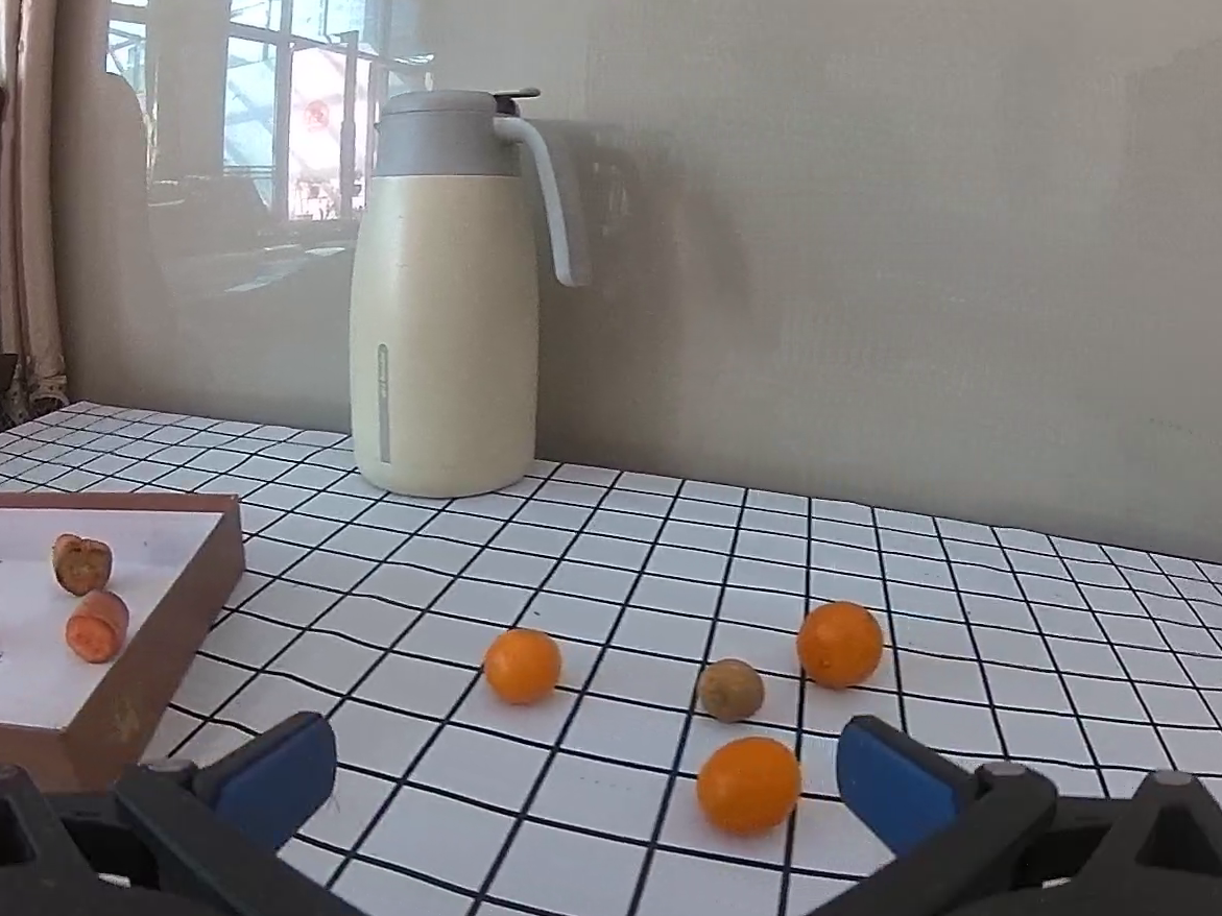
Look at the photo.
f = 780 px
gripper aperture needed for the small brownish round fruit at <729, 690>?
I'd estimate 1.1 inches.
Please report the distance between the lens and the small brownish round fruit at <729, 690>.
It's roughly 12.2 inches from the lens.
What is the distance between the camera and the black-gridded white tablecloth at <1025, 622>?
Somewhere near 15.7 inches.
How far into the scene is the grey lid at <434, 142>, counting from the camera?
I'd say 17.3 inches.
